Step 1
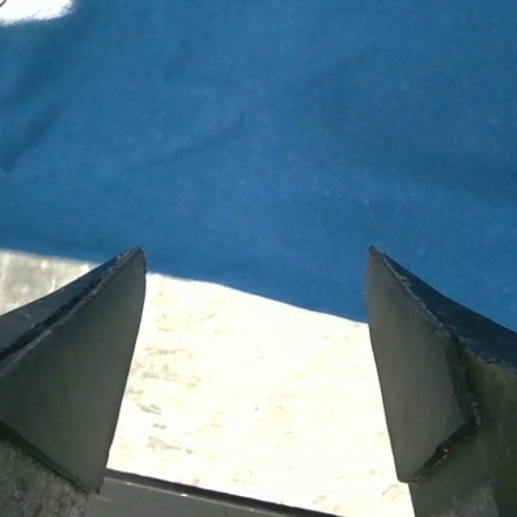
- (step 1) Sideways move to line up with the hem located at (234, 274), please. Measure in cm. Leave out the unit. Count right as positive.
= -1.3
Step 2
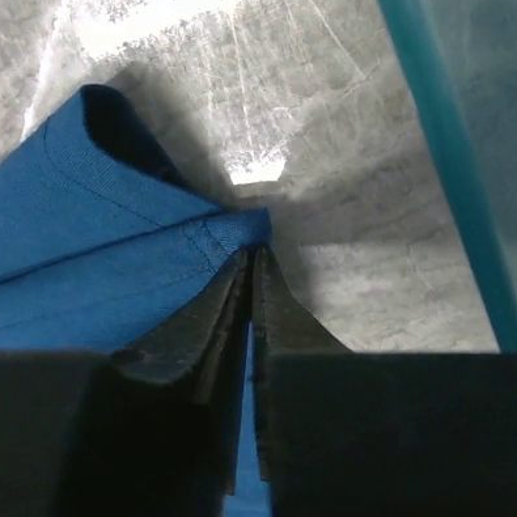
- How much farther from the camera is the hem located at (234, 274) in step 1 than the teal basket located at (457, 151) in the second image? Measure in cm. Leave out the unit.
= 13.0
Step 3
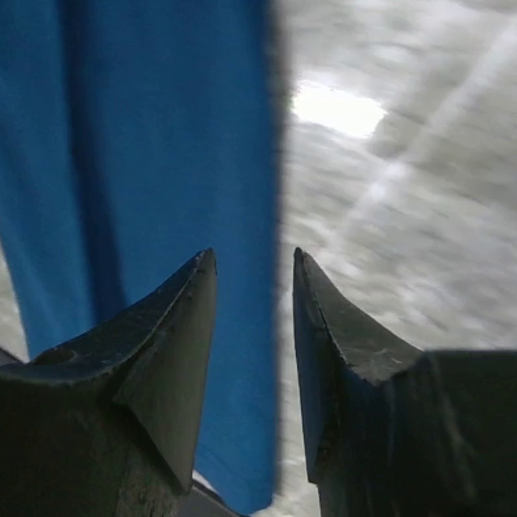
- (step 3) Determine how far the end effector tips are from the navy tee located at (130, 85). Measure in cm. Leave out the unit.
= 12.3
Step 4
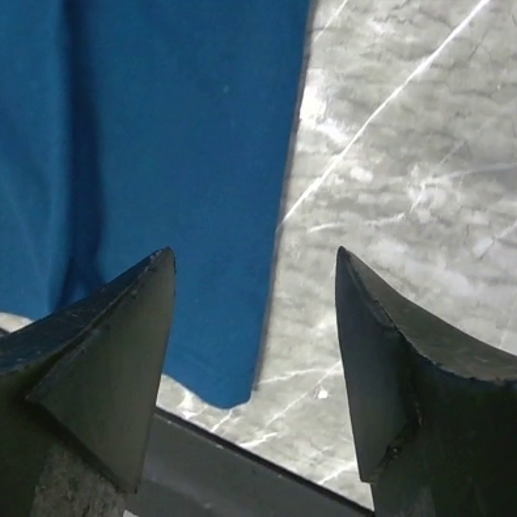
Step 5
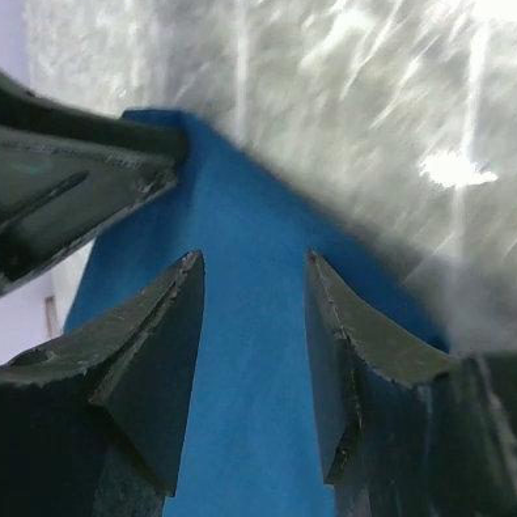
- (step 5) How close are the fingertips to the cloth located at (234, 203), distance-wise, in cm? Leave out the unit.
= 6.1
